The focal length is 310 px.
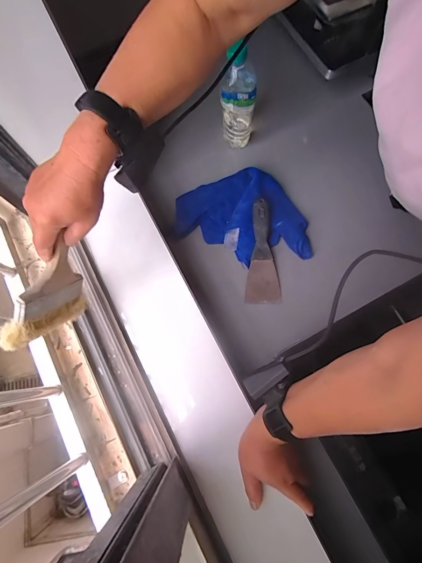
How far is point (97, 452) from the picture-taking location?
19.97 inches

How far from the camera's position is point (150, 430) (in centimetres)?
49.1

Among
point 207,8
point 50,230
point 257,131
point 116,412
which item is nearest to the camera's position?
point 207,8

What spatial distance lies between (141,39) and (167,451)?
51.7 centimetres

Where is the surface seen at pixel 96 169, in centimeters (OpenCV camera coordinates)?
(-11.8, -11.5, 31.7)

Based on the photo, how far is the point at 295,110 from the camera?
0.687 metres

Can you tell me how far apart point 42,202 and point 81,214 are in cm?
3.8

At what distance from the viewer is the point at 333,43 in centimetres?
63.9

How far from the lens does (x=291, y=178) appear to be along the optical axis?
2.548 feet

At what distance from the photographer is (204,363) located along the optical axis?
604 millimetres

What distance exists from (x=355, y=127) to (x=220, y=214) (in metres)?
0.399

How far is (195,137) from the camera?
66.8cm

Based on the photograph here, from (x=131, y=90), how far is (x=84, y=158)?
3.19 inches

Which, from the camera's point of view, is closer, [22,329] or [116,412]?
[22,329]

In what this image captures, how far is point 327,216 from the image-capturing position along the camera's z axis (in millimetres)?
806

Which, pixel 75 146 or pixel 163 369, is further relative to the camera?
pixel 163 369

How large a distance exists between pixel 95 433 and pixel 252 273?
1.307 feet

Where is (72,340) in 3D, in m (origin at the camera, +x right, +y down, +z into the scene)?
(-0.247, 0.105, 0.548)

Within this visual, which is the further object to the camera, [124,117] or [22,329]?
[22,329]

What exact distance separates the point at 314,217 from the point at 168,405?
0.583 meters

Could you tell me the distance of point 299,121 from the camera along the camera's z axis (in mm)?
708

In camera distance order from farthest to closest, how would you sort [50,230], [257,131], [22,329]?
[257,131]
[22,329]
[50,230]

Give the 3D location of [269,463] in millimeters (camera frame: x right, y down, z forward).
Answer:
(79, 246, 417)
